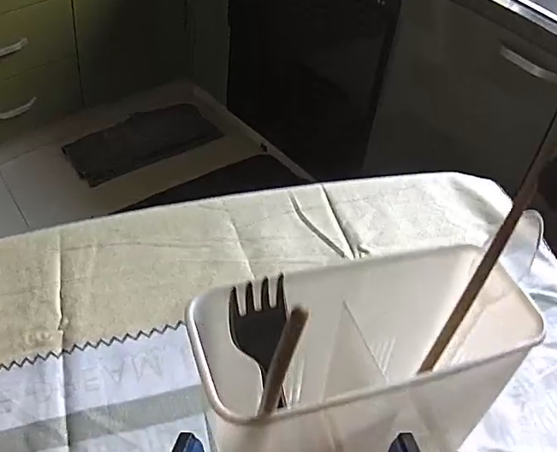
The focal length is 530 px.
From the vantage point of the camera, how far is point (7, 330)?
36.1 centimetres

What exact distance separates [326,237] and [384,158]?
85.8cm

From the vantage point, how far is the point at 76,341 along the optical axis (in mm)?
360

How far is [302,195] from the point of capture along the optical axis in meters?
0.495

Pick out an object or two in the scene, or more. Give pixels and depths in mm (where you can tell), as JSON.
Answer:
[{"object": "black fork", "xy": [257, 314], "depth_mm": 204}, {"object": "tablecloth", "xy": [25, 392], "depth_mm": 325}, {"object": "utensil holder", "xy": [367, 375]}]

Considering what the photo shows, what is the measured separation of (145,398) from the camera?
33.3cm

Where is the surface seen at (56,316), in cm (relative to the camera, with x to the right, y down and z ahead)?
(-17.1, 6.4, 37.5)

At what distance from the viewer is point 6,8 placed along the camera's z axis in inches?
51.90

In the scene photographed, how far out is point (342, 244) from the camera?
0.452m

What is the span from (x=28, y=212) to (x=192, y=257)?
126.6cm

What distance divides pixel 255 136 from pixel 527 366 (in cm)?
150.8

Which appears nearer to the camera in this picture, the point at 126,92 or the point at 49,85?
the point at 49,85

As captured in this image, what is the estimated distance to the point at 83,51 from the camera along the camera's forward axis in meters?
1.594

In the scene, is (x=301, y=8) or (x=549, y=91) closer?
(x=549, y=91)

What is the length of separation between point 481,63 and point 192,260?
0.769 meters

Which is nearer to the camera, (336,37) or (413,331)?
(413,331)

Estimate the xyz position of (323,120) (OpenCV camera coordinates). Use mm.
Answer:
(120, -286, 1401)

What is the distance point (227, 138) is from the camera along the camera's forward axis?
1792 millimetres
